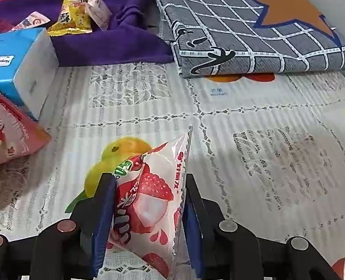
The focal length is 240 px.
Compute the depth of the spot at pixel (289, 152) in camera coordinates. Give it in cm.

18.4 centimetres

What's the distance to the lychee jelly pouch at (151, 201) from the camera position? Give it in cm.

10.1 centimetres

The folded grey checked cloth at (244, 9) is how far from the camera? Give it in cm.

30.2 centimetres

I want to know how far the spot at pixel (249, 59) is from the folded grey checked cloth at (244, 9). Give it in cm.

13.9 centimetres

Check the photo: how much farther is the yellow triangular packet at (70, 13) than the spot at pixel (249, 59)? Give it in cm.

4.2 centimetres

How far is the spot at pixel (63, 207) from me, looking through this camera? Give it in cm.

14.8 centimetres

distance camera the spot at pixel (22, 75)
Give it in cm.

16.3 centimetres

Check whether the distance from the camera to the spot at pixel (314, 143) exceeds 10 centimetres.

yes

